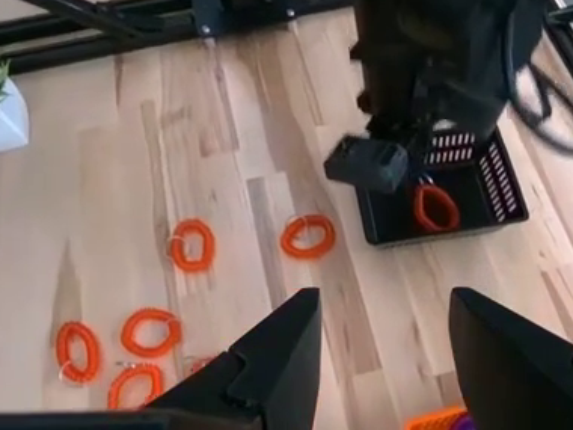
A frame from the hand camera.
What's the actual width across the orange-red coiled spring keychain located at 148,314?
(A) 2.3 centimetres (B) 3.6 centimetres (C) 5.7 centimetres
C
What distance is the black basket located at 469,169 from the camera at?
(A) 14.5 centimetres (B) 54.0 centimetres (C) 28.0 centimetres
B
